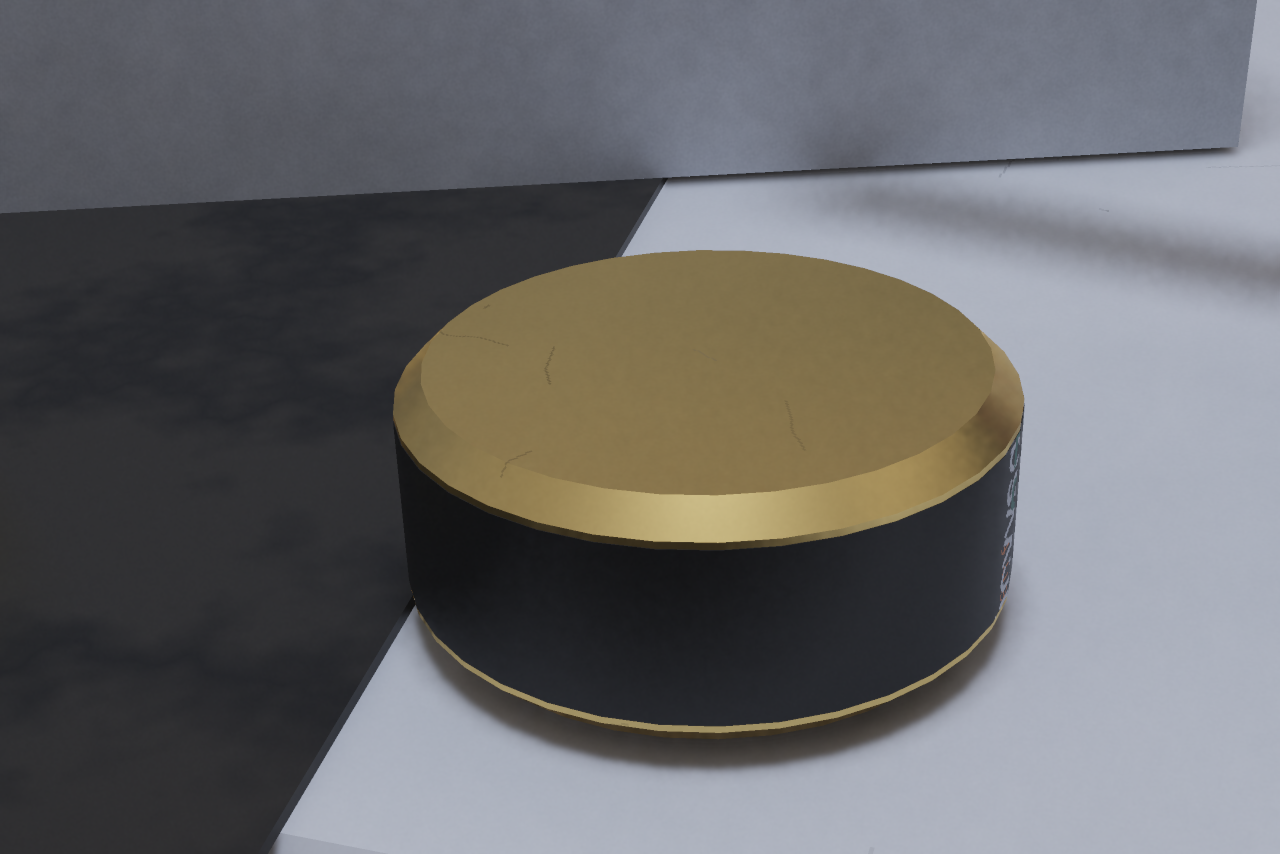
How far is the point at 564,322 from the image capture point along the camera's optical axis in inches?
10.00

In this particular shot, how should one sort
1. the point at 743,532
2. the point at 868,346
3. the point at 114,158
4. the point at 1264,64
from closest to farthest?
the point at 743,532, the point at 868,346, the point at 114,158, the point at 1264,64

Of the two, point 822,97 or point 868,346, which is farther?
point 822,97

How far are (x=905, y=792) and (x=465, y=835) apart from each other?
0.053 meters

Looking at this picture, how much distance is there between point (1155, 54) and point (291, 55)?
0.636 ft

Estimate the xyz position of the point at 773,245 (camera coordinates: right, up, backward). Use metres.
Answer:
(0.028, 0.038, -0.378)

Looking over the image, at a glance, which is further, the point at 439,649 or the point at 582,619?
the point at 439,649

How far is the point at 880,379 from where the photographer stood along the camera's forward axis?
0.235 m

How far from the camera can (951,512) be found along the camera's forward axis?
218 millimetres

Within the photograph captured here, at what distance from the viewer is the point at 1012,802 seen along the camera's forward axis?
21.6 centimetres

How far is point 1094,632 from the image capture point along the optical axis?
0.247 metres

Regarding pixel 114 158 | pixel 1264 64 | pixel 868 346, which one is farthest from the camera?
pixel 1264 64

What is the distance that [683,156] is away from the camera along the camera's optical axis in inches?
16.15

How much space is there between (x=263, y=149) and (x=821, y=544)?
23.2 cm

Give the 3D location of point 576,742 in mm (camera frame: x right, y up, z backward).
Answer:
(-8, -40, -228)

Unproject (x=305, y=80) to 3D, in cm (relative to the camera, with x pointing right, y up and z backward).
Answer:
(-7.4, 7.6, -39.5)

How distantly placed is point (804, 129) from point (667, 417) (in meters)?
0.198

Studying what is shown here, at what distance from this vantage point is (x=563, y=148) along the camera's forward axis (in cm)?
40.7

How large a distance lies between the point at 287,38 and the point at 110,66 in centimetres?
3.9

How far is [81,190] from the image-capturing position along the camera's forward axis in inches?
15.84

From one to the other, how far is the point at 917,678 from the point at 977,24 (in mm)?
218

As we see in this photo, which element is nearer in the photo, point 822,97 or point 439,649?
point 439,649

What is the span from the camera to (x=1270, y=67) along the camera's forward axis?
19.05 inches
